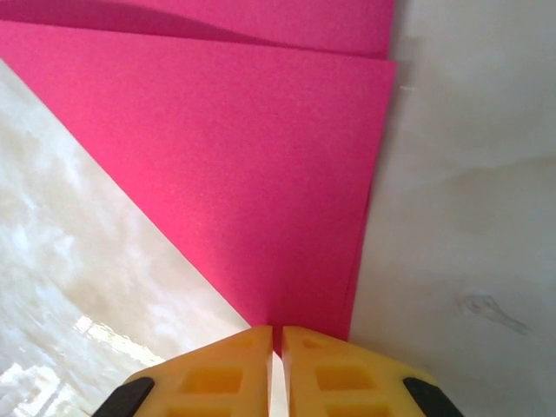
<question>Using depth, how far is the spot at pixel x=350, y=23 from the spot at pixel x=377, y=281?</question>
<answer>5.0 cm</answer>
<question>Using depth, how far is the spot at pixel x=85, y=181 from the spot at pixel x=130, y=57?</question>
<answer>4.6 cm</answer>
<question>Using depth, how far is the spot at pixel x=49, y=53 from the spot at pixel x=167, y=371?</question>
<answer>8.4 cm</answer>
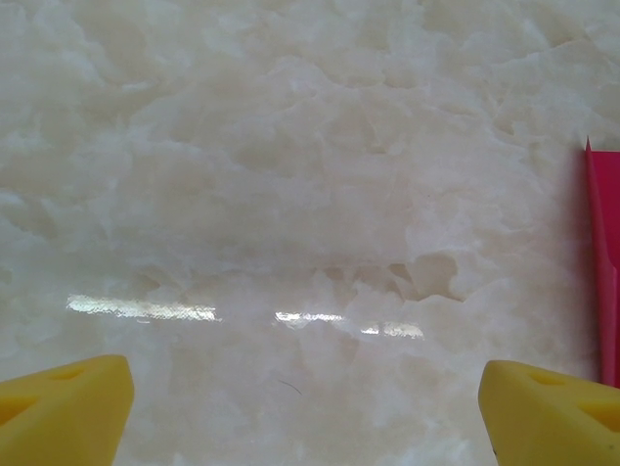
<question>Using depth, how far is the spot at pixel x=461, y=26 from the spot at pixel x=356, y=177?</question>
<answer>12.7 cm</answer>
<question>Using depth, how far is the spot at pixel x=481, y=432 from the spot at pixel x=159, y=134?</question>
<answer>23.5 cm</answer>
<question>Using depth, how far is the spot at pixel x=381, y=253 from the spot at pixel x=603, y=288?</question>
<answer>13.2 cm</answer>
